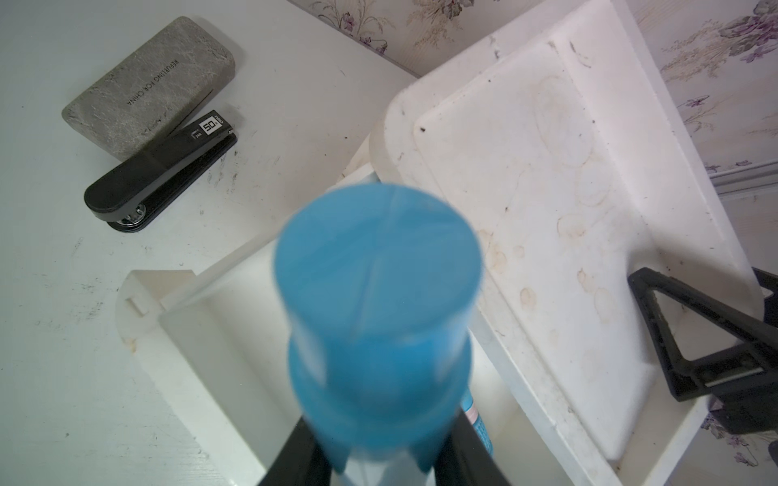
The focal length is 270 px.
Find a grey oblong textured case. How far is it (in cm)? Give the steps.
Position in the image: (142, 100)
Edge pixels: (91, 140), (217, 40)
Span in the image = sqrt((217 - 91)**2 + (140 - 40)**2) = 161 px
True span ~ 15.8 cm
Depth = focal length * true span / span in the image = 270 * 15.8 / 161 = 26.5 cm
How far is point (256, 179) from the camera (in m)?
0.337
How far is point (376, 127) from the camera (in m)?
0.136
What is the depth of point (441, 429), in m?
0.067
